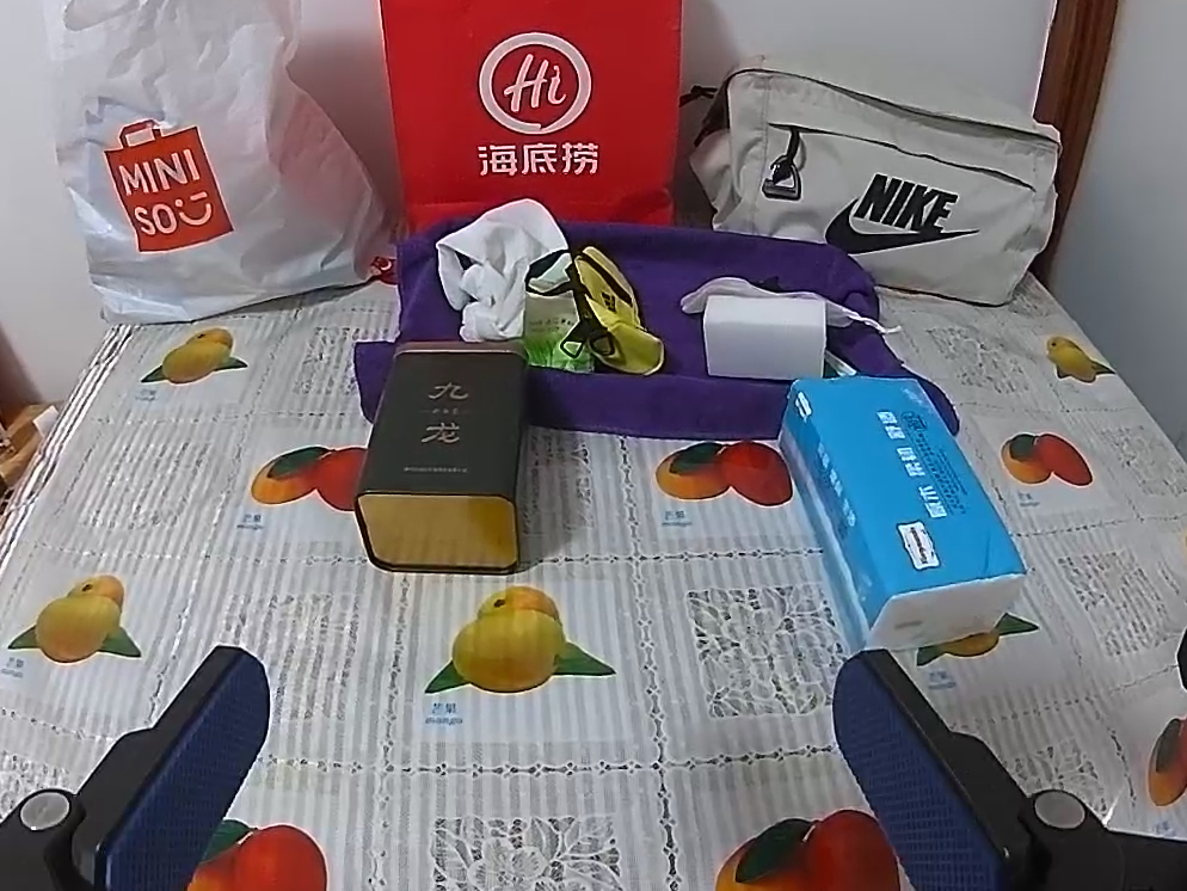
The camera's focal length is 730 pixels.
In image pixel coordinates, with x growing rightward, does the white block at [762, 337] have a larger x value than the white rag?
yes

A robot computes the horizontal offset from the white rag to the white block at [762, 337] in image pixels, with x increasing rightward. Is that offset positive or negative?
positive

